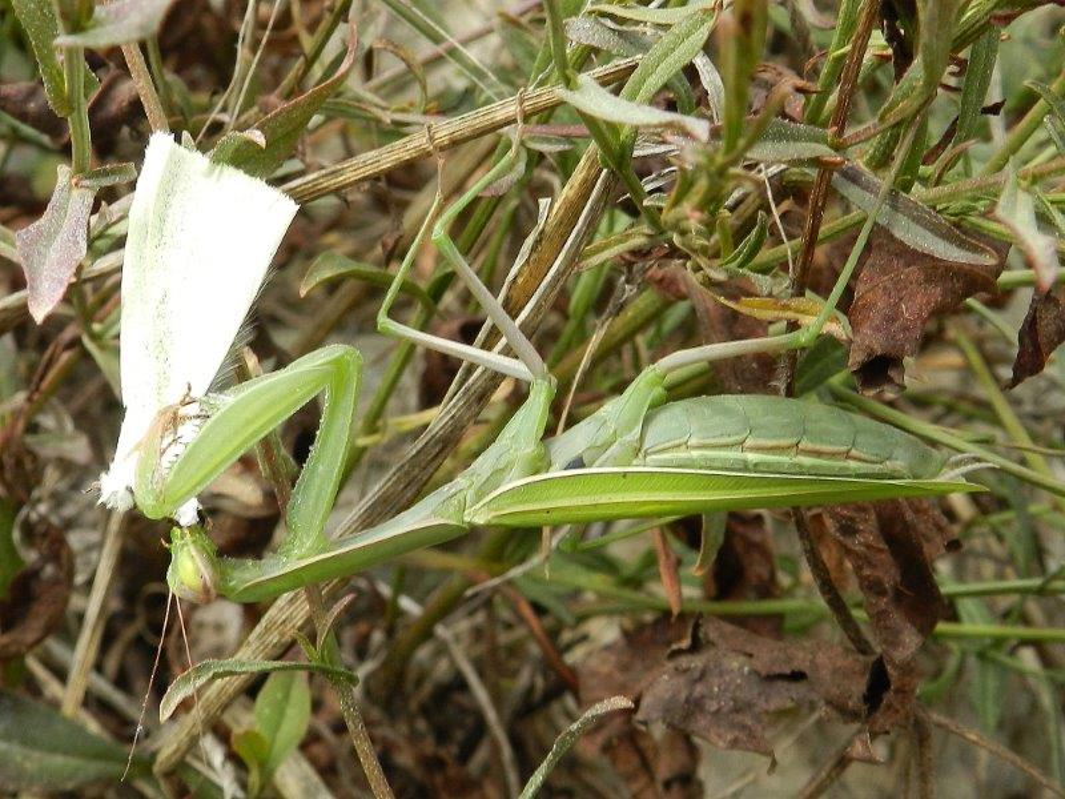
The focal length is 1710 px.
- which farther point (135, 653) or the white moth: Point (135, 653)
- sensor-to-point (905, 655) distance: 15cm
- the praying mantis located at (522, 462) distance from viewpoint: 14cm
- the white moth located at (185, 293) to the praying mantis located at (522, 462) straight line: 3cm
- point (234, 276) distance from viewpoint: 13cm
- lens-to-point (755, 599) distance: 17cm
